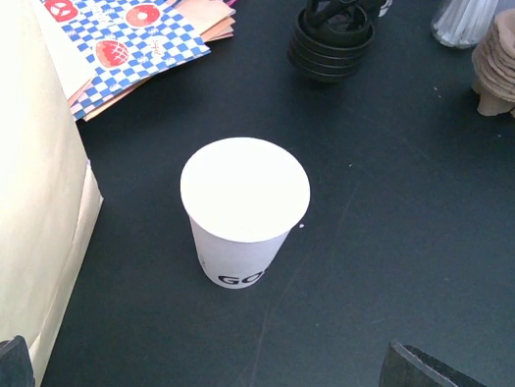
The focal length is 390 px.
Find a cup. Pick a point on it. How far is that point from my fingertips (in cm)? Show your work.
Where the fingertips would meet: at (207, 364), depth ≈ 9.6 cm
Cup: at (245, 208), depth ≈ 25.2 cm
Ahead = object depth - fingertip depth = 25.2 - 9.6 = 15.6 cm
Right of the fingertips ≈ 2.6 cm
Down from the fingertips ≈ -4.8 cm
Straight-line distance = sqrt(ahead^2 + right^2 + down^2) = sqrt(15.6^2 + 2.6^2 + (-4.8)^2) = 16.5 cm
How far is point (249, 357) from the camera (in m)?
0.311
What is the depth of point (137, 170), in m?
0.409
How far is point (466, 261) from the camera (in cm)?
35.7
